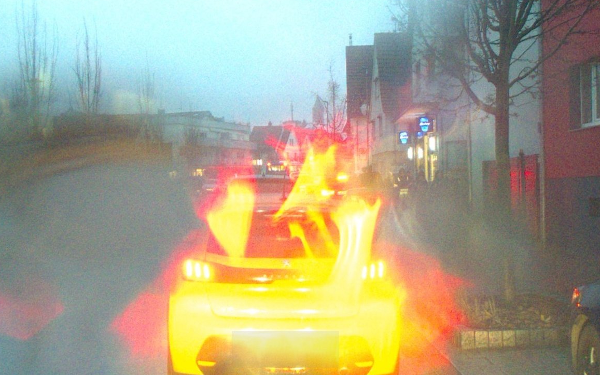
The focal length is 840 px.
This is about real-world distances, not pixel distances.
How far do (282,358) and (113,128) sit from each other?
222ft

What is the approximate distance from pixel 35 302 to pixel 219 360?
575 cm

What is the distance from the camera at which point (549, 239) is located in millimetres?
18831

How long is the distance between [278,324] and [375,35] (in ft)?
159

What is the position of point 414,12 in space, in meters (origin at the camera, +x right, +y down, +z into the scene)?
(1.25, -1.82, 9.15)

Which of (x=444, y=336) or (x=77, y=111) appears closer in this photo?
(x=444, y=336)

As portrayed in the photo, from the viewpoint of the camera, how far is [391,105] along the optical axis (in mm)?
48783

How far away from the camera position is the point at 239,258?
18.8ft

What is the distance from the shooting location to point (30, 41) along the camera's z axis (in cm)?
2387

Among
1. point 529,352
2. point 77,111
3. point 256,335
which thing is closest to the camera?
point 256,335

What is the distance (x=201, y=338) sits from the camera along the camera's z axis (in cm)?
563

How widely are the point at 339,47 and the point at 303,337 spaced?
1.91 metres

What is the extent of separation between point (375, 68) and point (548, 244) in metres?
37.9

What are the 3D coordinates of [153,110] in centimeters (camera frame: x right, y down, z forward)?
(-768, -384, 4378)

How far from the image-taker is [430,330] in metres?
8.74

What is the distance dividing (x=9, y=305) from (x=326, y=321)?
19.8ft

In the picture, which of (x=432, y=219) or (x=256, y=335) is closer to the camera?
(x=256, y=335)

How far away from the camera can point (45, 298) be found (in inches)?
434

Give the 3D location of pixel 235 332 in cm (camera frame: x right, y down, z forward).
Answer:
(-43, 92, 559)

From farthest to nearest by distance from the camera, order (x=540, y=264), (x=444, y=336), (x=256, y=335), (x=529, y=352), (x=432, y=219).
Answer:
(x=432, y=219) > (x=540, y=264) > (x=444, y=336) > (x=529, y=352) > (x=256, y=335)

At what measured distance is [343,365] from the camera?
220 inches

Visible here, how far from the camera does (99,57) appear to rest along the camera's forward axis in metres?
30.0

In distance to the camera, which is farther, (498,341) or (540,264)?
(540,264)
